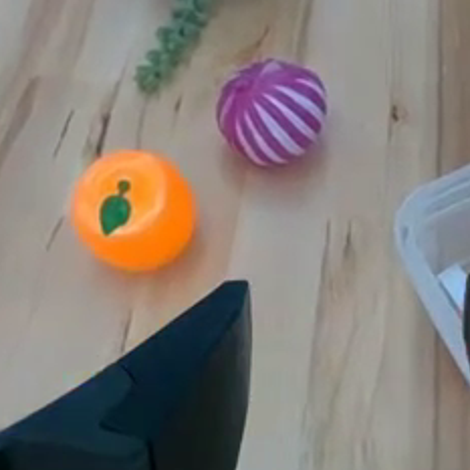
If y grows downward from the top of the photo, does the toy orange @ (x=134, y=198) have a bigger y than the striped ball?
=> yes
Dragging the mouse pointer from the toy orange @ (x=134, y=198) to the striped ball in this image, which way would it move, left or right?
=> right
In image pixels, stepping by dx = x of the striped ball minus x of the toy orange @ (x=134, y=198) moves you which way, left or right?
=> right
